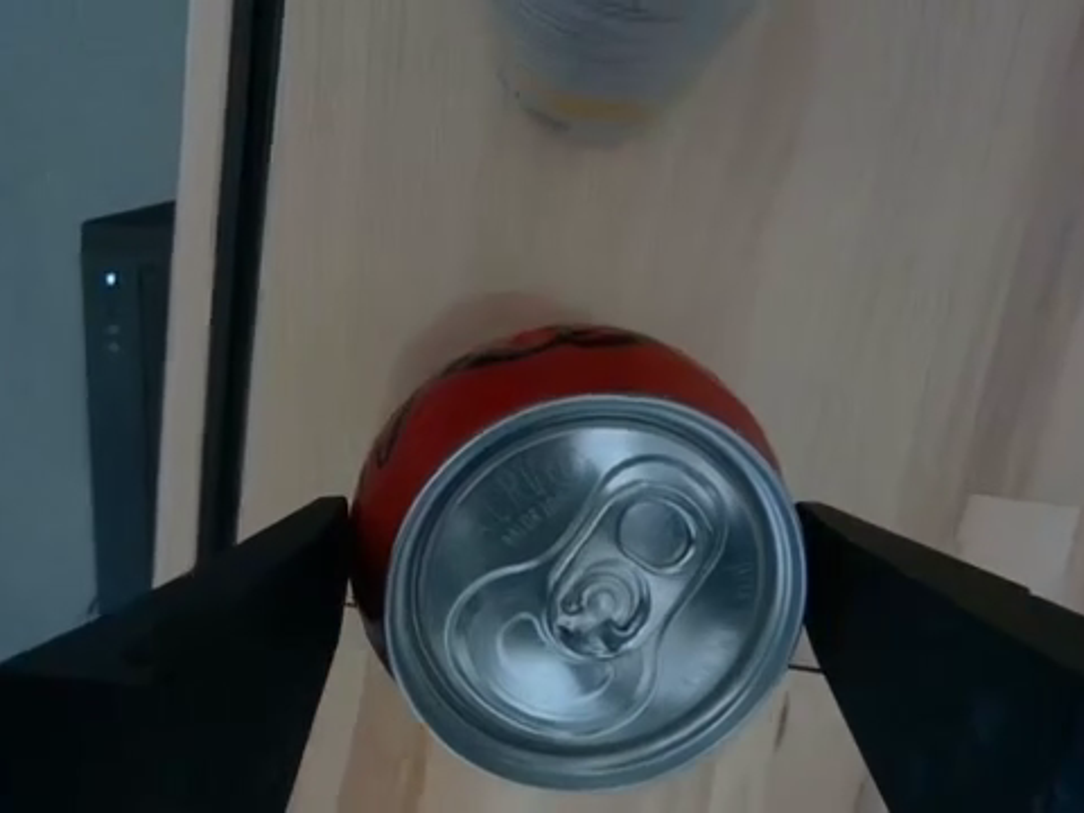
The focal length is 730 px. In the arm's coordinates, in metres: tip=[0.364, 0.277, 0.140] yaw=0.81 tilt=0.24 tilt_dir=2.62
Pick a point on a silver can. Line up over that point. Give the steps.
Silver can: pixel (597, 597)
Where the gripper would land: (591, 541)
Gap right in the image ≈ 0.001 m
Gap up in the image ≈ -0.003 m
Image right, in the arm's axes = (cos(yaw), sin(yaw)) = (cos(0.81), sin(0.81)) = (0.689, 0.724)
Image up, in the arm's axes = (-sin(yaw), cos(yaw)) = (-0.724, 0.689)
Move = gap right × image right + gap up × image up = 0.001 × (0.689, 0.724) + (-0.003) × (-0.724, 0.689) = (0.003, -0.001) m
New position = tip + move = (0.364, 0.277) + (0.003, -0.001) = (0.367, 0.276) m
Distance to move = √(0.003² + (-0.001)²) = 0.003 m
Lined up before the move (within 0.02 m)? 0.003 < 0.02, so yes
